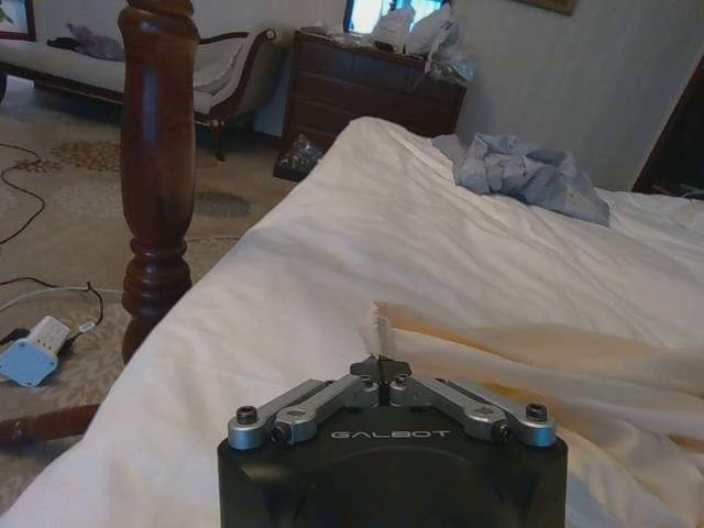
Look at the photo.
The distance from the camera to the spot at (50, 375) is 1.038 metres.
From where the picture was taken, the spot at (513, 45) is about 3.130 metres away.
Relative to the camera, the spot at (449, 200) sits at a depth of 0.883 metres.
